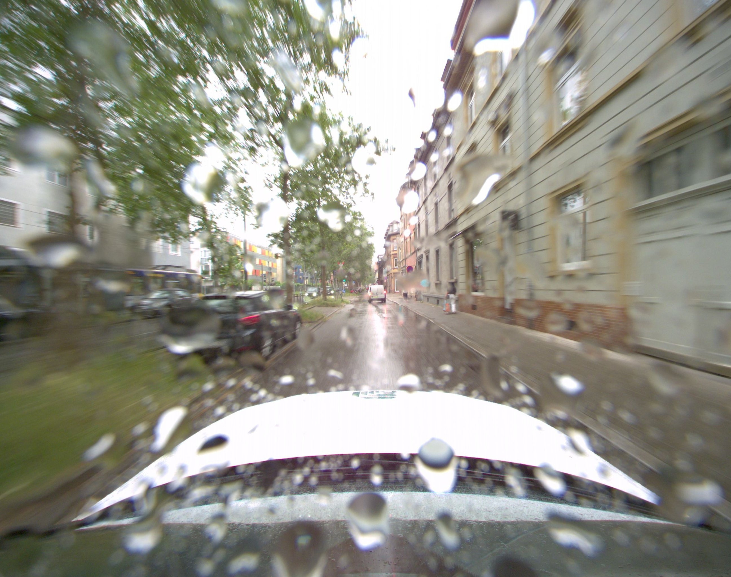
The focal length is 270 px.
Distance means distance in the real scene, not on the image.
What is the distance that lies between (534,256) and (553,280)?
3.38ft

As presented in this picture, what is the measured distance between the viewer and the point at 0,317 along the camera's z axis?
7.95m

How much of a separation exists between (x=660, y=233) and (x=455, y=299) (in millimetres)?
9096

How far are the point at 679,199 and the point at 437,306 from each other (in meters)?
12.8

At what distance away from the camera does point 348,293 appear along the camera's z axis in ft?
185

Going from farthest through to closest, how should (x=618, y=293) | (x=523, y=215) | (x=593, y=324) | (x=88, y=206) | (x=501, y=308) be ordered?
(x=501, y=308) > (x=523, y=215) > (x=593, y=324) > (x=618, y=293) > (x=88, y=206)

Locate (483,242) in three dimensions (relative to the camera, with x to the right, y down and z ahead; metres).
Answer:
(4.52, -1.74, 10.91)

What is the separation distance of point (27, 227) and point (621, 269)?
30774mm

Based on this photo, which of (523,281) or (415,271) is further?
(415,271)

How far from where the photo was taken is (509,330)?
800 centimetres

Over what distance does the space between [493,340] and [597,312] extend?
2.30m

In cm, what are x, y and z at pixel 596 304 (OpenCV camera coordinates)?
(455, 36, 551)

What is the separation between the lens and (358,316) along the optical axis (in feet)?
46.8

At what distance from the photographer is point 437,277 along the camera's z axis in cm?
1875

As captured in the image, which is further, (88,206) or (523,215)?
(523,215)

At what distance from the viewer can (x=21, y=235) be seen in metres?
17.9

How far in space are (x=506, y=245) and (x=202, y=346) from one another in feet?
31.4

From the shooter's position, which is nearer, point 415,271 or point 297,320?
point 297,320

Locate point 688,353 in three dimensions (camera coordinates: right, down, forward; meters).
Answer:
(4.84, 1.00, 4.17)

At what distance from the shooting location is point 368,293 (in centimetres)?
2905

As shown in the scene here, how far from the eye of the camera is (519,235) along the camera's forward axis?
8300 millimetres

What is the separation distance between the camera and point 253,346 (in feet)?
17.6

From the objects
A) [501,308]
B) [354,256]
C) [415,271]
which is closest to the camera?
[501,308]
